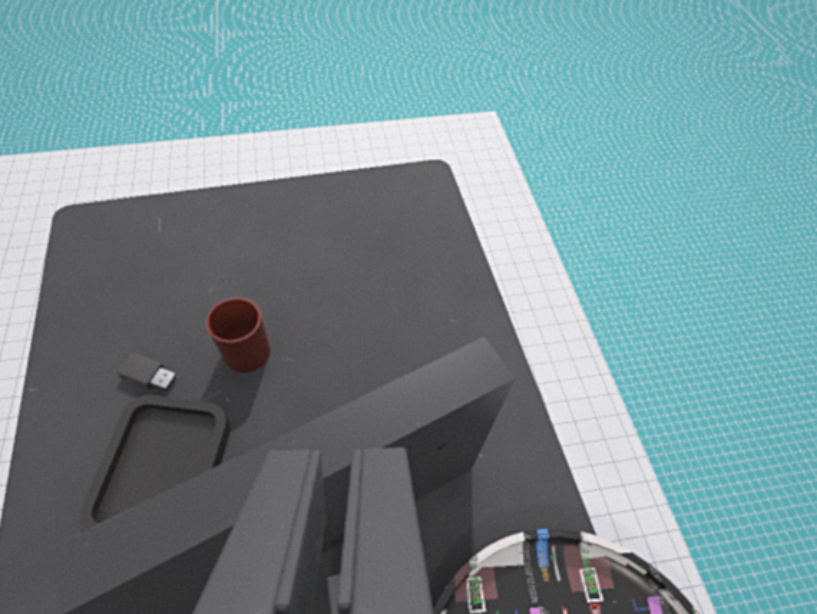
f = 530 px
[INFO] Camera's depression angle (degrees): 54
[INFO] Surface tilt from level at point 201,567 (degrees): 90
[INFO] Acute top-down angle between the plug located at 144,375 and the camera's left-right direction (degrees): 19
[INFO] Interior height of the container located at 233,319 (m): 0.035
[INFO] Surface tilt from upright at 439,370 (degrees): 90
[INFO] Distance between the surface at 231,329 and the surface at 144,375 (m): 0.066
